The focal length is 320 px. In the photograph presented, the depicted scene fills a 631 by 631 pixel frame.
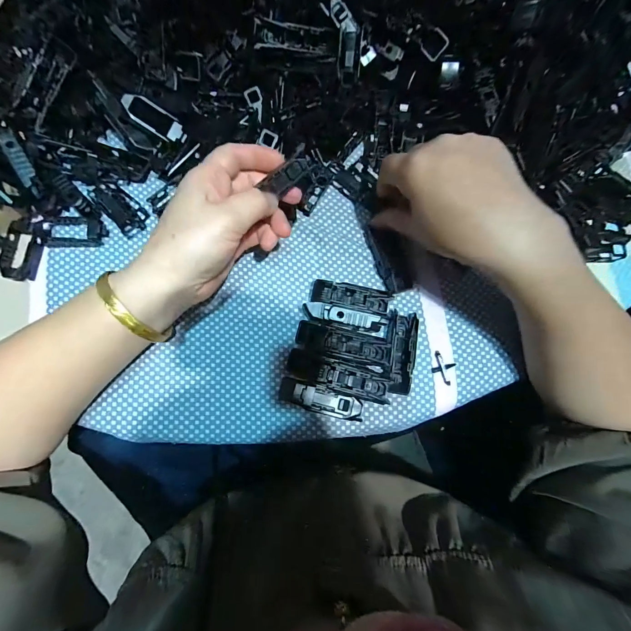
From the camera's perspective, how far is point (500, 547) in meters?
0.217

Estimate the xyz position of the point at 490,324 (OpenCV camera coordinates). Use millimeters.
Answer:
(151, 8, 276)

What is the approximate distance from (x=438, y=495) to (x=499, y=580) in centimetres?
8.9

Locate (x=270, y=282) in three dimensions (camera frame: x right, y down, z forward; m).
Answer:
(-0.038, -0.028, 0.270)

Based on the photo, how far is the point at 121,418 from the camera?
0.811 feet

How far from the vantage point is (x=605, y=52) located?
0.912 feet

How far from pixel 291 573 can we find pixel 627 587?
0.649ft

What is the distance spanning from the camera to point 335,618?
20.6 centimetres

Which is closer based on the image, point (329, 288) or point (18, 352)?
point (18, 352)

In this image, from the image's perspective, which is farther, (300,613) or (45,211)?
(45,211)

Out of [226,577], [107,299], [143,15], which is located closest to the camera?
[107,299]

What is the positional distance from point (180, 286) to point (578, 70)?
14.06 inches

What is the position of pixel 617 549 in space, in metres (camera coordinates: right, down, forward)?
(0.179, 0.139, 0.190)

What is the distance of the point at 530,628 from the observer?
0.170 meters

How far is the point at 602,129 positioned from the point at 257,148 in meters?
0.299

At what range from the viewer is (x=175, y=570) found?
0.194 m

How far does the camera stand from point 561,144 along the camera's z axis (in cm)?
27.4

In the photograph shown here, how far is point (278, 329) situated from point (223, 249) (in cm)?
9.1

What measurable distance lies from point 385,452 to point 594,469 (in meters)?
0.278

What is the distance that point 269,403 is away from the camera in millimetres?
254

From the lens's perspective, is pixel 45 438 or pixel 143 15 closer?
pixel 45 438

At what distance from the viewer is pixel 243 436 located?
249 mm

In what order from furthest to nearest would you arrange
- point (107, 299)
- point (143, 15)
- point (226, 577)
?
point (143, 15) > point (226, 577) > point (107, 299)
